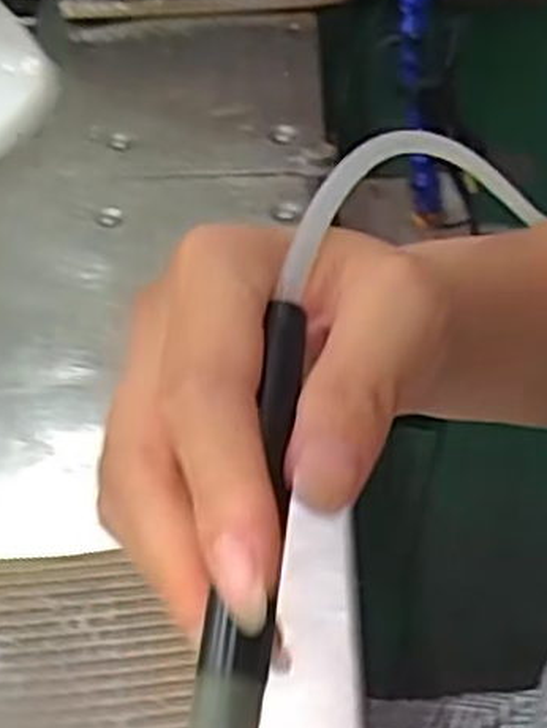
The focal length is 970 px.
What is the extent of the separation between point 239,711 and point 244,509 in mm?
37

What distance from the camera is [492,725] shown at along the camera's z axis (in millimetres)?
500

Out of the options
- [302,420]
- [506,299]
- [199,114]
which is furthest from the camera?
[199,114]

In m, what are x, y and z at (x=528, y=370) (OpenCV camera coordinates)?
(0.087, 0.003, 0.335)

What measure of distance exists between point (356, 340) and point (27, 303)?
45.4cm

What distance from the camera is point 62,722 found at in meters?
0.438

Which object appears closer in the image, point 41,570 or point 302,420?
point 302,420

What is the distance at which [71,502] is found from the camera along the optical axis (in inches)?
20.72

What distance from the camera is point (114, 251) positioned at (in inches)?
26.46

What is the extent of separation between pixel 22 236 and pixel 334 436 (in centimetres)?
51.9

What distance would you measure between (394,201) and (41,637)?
0.457 metres

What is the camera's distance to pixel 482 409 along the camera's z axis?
34.0cm

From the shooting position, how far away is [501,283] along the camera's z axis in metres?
0.307

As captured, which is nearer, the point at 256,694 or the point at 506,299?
the point at 256,694

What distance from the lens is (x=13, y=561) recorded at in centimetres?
50.0

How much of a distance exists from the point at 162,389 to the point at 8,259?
0.490m

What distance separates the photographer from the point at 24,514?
524mm

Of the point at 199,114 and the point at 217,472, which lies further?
the point at 199,114

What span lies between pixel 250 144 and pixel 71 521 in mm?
351

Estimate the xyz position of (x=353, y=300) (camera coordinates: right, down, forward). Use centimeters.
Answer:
(1.8, -1.4, 21.8)

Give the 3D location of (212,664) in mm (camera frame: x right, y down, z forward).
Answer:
(-12, 57, 179)

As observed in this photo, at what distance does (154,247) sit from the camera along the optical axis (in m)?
0.672

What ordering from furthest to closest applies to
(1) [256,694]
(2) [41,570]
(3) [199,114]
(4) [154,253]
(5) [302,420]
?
(3) [199,114], (4) [154,253], (2) [41,570], (5) [302,420], (1) [256,694]
